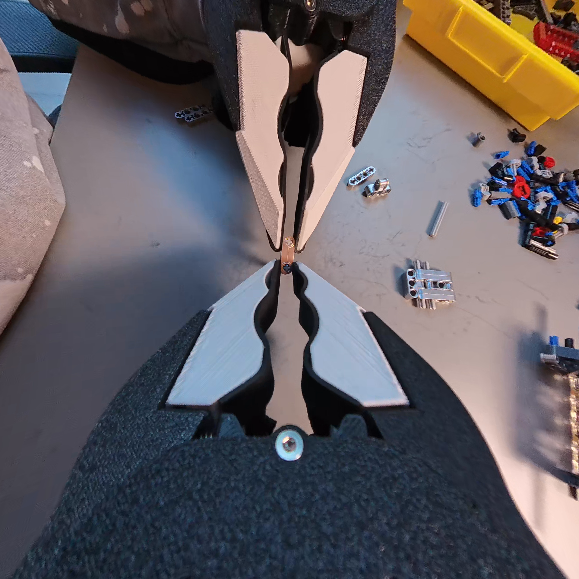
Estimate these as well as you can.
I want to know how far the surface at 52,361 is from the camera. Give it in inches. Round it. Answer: 6 inches
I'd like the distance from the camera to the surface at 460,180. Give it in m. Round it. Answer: 0.23 meters
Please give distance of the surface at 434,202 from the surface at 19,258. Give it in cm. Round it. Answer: 32 centimeters
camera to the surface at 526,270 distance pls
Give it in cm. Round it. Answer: 21 centimeters
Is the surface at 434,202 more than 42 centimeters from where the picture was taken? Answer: no
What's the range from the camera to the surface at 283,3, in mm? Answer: 109 millimeters
